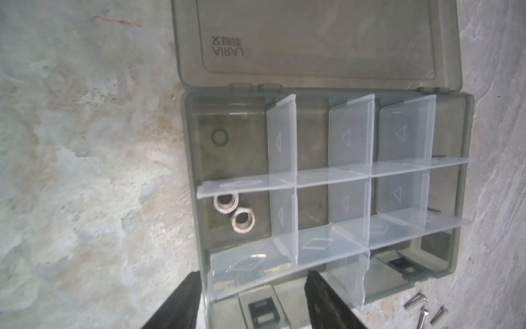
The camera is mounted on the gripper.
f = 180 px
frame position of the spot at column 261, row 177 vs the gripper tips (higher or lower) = higher
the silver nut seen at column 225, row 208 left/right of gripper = left
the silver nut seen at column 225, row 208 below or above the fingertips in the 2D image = above
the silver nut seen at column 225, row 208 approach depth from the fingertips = 3.2 inches
